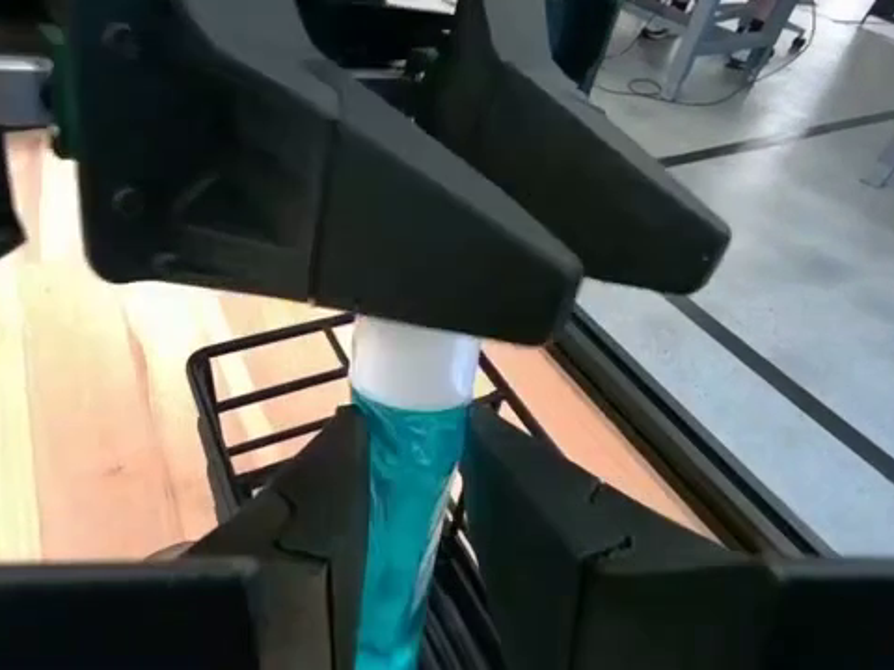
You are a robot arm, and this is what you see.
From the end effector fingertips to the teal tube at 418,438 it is 11mm.
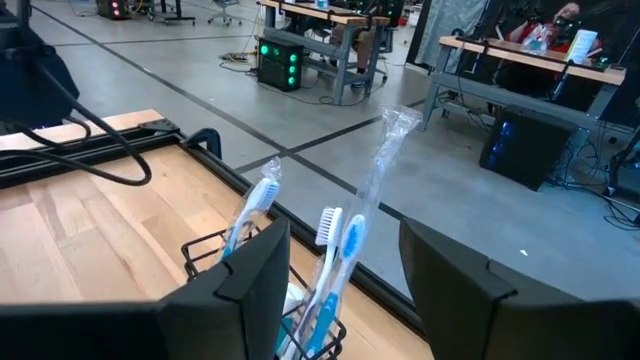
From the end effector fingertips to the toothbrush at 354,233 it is 118mm.
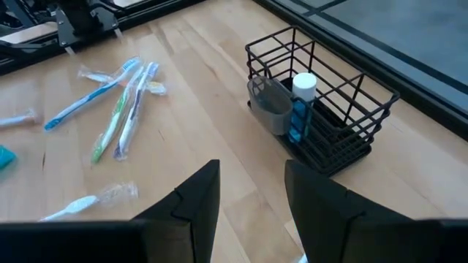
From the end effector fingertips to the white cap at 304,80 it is 148mm.
